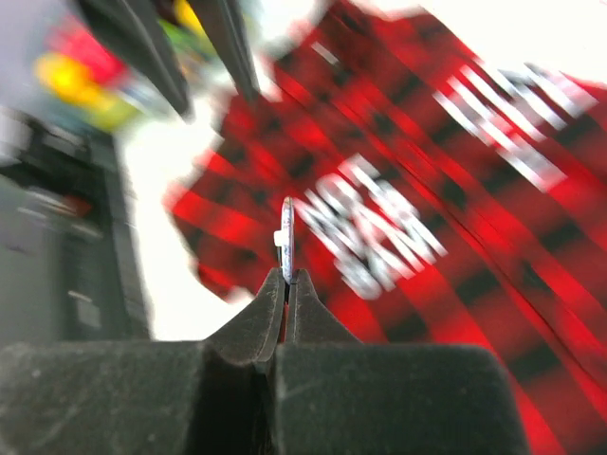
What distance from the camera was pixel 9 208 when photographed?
633mm

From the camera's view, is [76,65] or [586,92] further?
[76,65]

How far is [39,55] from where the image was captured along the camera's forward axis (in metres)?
0.686

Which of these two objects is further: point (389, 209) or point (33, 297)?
point (33, 297)

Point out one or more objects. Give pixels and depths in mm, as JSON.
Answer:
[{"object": "garment", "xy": [455, 190], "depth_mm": 372}, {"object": "brooch", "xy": [287, 237], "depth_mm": 136}]

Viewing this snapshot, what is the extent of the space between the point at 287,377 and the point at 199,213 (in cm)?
44.0

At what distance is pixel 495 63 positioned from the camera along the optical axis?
35.4 cm

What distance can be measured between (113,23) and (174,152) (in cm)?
38.6

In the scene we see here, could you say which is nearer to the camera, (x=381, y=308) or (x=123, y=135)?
(x=381, y=308)

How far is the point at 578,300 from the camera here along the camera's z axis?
1.048 feet

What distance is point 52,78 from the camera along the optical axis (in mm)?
525

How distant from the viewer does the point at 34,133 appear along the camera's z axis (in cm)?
49.4

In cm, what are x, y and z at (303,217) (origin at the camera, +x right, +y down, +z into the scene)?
(-0.4, -1.4, 42.7)

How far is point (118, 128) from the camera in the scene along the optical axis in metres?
0.595

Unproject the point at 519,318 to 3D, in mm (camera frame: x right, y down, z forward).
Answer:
(191, 80, 331)

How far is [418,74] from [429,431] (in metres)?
0.420

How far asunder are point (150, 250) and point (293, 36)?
13.96 inches

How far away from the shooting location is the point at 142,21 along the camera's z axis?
5.58 inches
